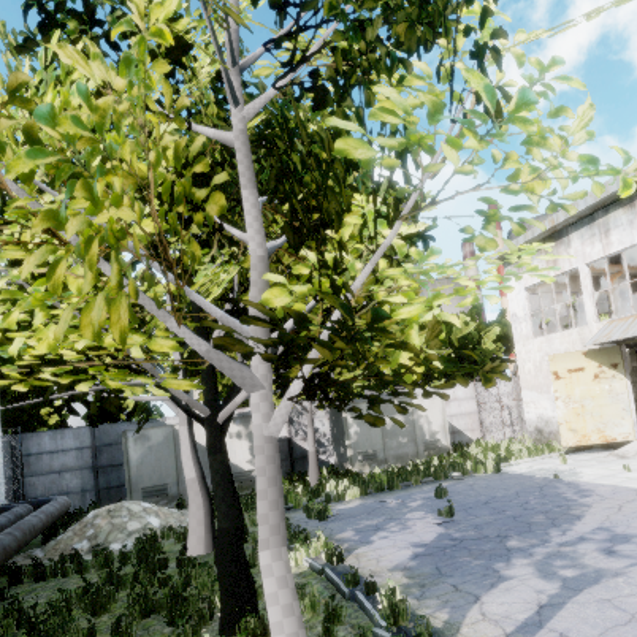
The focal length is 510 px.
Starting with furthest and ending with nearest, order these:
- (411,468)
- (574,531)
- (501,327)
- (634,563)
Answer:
1. (501,327)
2. (411,468)
3. (574,531)
4. (634,563)

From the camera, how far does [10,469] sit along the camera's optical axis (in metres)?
22.4

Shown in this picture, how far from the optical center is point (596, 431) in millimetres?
18947

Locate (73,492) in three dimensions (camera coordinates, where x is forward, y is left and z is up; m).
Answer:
(22.80, 10.43, -7.62)

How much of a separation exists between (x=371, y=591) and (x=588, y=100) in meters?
8.06

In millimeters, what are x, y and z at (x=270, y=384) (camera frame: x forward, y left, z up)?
(3691, 330, -489)

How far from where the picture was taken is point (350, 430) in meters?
22.8

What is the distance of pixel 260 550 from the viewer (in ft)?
11.1

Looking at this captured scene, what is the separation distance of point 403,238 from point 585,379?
1794cm

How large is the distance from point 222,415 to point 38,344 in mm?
5046

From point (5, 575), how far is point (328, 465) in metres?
15.4

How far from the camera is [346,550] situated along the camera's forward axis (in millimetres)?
10680

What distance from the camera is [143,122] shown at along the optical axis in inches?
112

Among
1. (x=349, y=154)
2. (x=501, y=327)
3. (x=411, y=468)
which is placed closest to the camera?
(x=349, y=154)

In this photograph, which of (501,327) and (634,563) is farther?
(501,327)

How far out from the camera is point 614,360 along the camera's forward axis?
1915 cm

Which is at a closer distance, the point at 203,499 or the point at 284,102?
the point at 284,102

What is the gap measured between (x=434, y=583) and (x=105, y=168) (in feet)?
25.9

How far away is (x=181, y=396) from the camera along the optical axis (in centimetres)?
780

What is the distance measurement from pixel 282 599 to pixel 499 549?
7.40 metres

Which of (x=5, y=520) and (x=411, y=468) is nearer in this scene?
(x=5, y=520)

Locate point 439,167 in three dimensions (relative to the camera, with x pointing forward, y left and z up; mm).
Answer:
(2394, -578, 697)

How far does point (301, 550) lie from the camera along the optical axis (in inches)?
401
